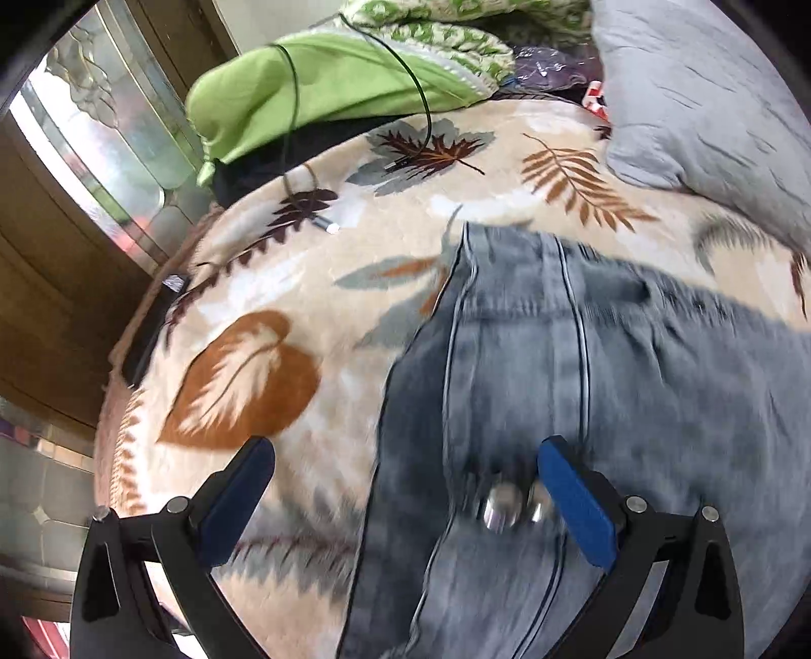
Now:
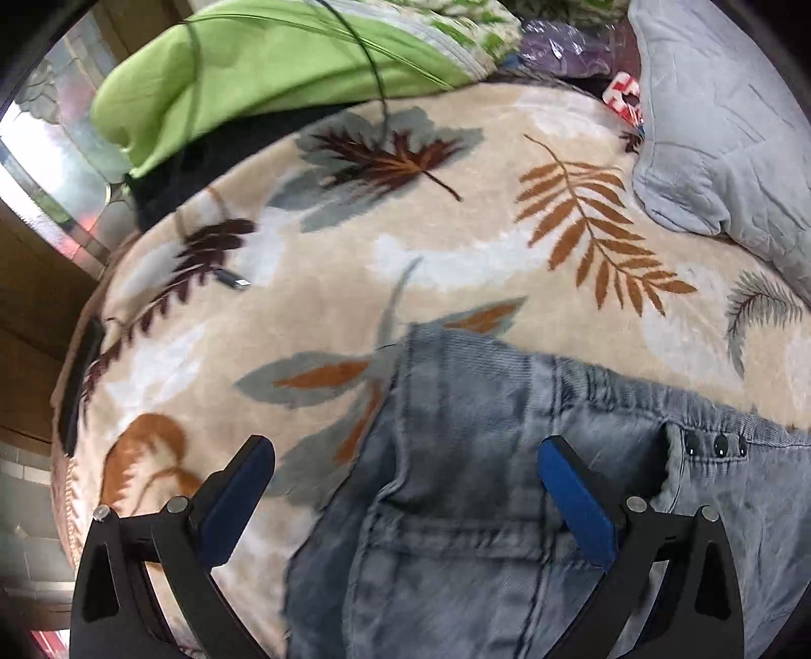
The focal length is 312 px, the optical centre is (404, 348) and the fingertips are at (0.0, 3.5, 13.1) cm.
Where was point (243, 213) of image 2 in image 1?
[328, 185]
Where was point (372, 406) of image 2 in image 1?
[442, 281]
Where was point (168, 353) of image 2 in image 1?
[268, 274]
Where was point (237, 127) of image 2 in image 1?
[316, 129]
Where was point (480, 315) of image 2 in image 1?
[506, 225]
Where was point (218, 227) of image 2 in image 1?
[309, 194]
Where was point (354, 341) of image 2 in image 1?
[425, 248]
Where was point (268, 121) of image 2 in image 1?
[338, 126]
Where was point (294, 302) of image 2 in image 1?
[377, 233]
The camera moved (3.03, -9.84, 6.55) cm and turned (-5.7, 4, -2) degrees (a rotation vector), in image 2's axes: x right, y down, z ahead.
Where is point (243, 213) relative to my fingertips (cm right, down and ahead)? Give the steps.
Same point in image 1: (328, 185)
Lens distortion: too large to triangulate
Estimated depth ≈ 20.2 cm
Right of the camera ≈ -12.5 cm
Down from the camera ≈ -10.5 cm
From the fingertips = (right, down, depth) − fingertips = (-12.5, -10.5, 20.2) − (0.0, 3.5, 13.1) = (-12.5, -14.0, 7.1) cm
Between the fingers? no
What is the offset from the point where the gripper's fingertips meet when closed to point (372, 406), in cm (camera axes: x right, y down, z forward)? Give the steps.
Same point in image 1: (442, 281)
Lens distortion: small
Corrected for the turn = (442, 281) rotated by (5.7, -4, 2) degrees = (424, 249)
Shift in y = 249 − 406 = -157 px
Pixels from centre = 249 − 348 = -99 px
Depth = (focal length × move down − pixels from centre × move ahead) ÷ shift = (312 × (-9.84) − (-99) × 6.55) ÷ (-157) = (-3070.08 − (-648.45)) ÷ (-157) = -2421.63 ÷ (-157) = 15.4 cm
Right of the camera = (x − centre x) × depth ÷ focal length = (372 − 404) × 15.4 ÷ 312 = -1.6 cm
Down from the camera = (y − centre y) × depth ÷ focal length = (406 − 348) × 15.4 ÷ 312 = 2.9 cm
From the fingertips = (right, down, depth) − fingertips = (-1.6, 2.9, 15.4) − (0.0, 3.5, 13.1) = (-1.6, -0.6, 2.3) cm
Between the fingers? no
